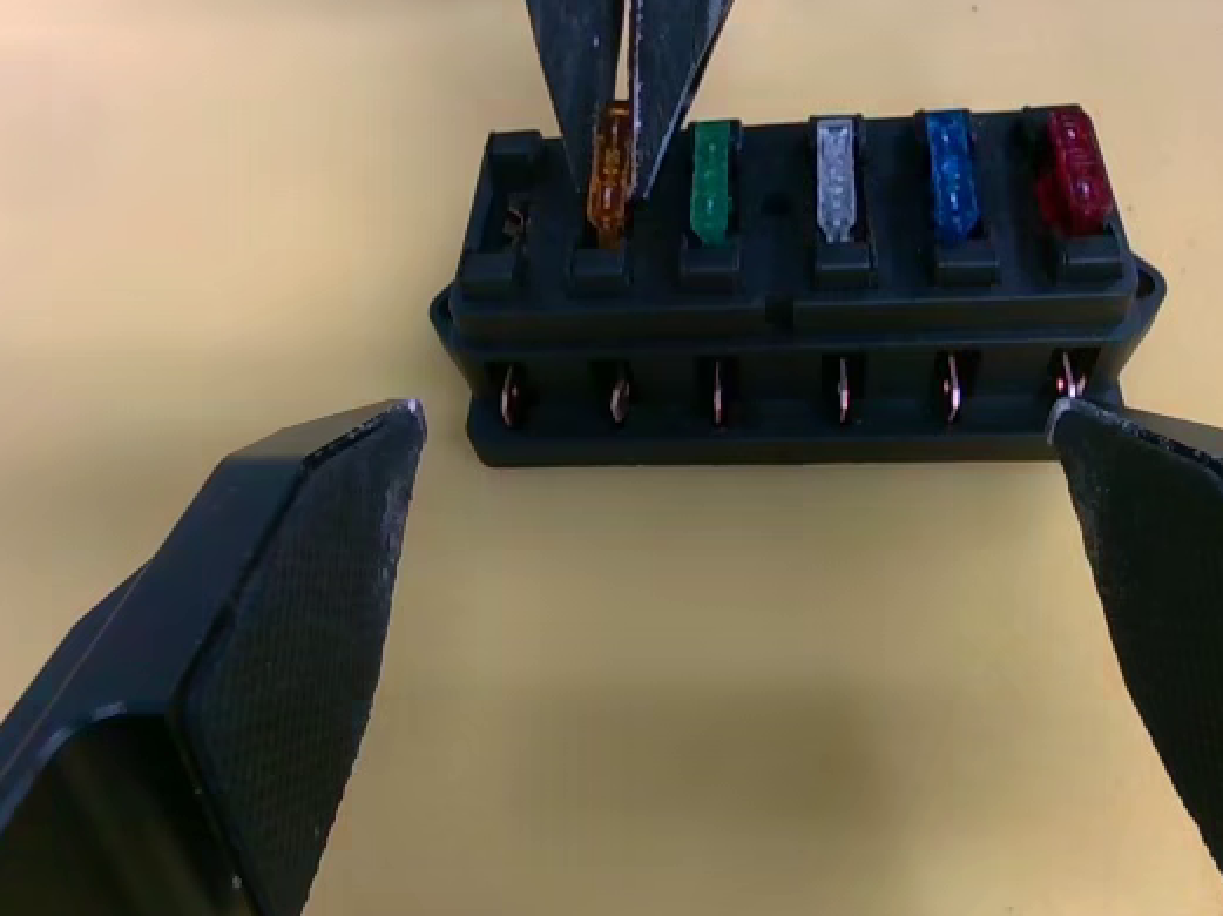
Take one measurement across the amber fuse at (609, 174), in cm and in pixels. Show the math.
Actual size ≈ 1.9 cm
Endpoints: (602, 245), (618, 103)
Size in pixels = √((618 - 602)² + (245 - 103)²) = 143 px
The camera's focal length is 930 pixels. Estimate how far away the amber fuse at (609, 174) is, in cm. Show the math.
Depth = focal length · actual size / size in pixels = 930 · 1.9 / 143 = 12.4 cm
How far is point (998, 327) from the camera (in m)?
0.121
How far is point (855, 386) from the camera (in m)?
0.130
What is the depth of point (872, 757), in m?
0.111
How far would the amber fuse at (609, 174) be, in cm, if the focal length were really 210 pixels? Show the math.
Depth = focal length · actual size / size in pixels = 210 · 1.9 / 143 = 2.8 cm
